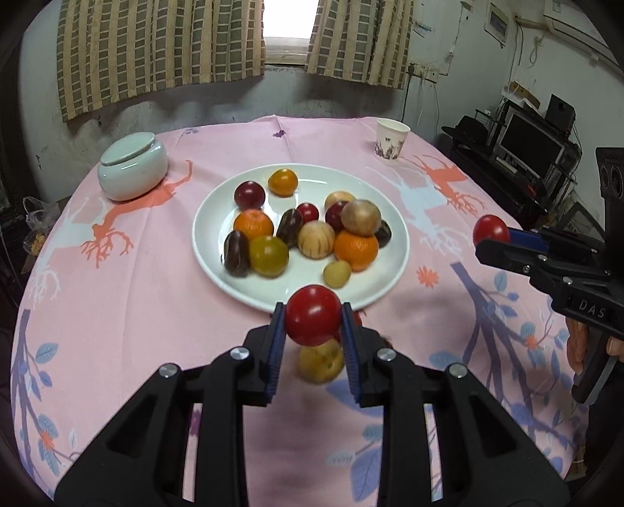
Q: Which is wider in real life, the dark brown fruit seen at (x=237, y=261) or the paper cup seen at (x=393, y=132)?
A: the paper cup
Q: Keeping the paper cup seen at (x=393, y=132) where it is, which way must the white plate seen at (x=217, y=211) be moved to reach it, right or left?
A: right
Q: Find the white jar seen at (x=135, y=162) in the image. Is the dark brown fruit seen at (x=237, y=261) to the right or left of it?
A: right
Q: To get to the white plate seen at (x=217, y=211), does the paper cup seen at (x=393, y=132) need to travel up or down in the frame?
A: down
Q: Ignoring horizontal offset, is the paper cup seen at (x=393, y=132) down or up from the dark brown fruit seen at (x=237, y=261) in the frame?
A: up
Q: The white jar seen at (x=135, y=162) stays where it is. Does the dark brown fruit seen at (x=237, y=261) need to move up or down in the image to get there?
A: up
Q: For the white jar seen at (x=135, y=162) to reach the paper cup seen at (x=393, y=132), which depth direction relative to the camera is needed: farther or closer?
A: farther
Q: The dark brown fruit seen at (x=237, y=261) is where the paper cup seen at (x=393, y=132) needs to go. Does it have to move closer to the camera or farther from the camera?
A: closer
